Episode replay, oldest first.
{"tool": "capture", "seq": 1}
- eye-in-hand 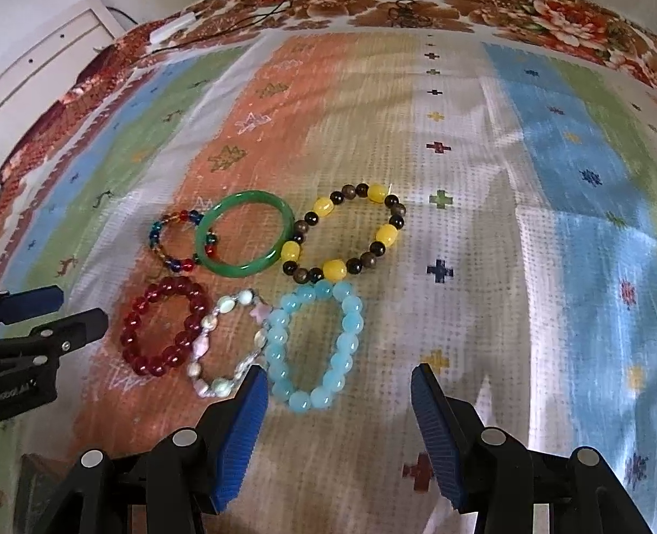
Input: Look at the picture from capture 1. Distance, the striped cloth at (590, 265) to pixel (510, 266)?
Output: Around 6.2 centimetres.
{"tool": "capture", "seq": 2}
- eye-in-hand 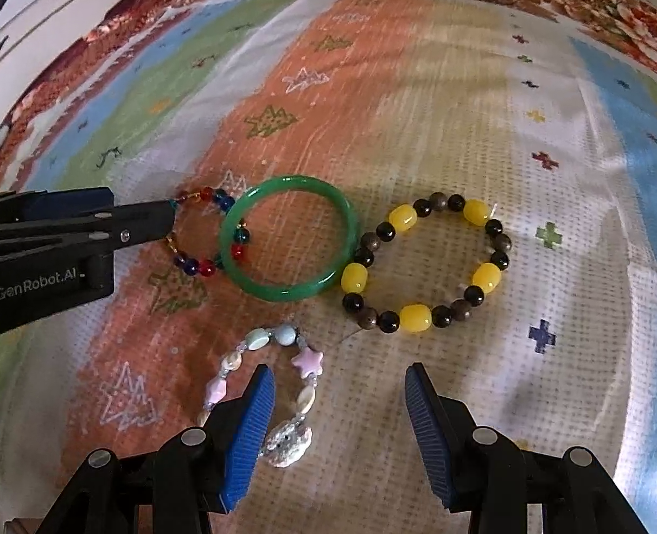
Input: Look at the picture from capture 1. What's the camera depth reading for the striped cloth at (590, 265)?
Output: Around 17.0 centimetres.
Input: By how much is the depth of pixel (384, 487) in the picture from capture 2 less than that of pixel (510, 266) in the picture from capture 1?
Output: 6.9 centimetres.
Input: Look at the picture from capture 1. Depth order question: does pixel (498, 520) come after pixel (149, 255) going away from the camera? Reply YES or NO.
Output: NO.
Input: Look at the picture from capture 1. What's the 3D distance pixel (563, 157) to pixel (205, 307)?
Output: Around 31.8 centimetres.
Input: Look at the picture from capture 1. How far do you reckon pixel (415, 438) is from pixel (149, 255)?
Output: Around 23.4 centimetres.
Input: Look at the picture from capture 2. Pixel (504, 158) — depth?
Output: Around 18.0 centimetres.
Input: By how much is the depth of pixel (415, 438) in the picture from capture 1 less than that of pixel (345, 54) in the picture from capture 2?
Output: 12.3 centimetres.
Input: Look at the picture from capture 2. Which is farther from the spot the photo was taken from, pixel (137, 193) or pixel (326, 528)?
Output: Pixel (137, 193).
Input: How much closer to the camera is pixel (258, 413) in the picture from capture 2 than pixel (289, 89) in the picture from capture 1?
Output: 26.5 centimetres.
